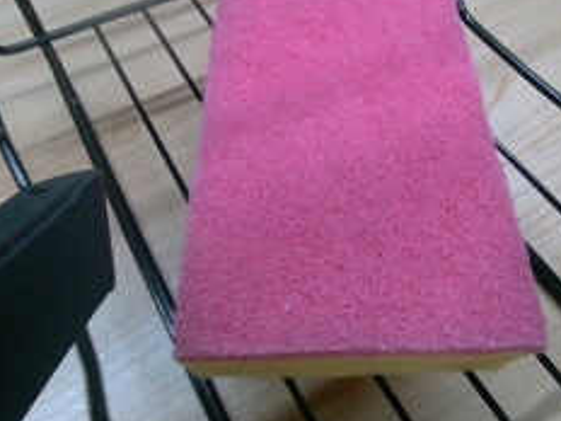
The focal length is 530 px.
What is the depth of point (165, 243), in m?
0.172
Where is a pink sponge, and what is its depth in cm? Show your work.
Location: (351, 170)
Edge pixels: (197, 174), (504, 174)
Size in pixels = 504 - 197 = 307 px
Real size ≈ 6.7 cm
Distance = focal length × real size / size in pixels = 530 × 6.7 / 307 = 11.6 cm
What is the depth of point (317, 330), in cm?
9.4
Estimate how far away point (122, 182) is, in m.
0.186
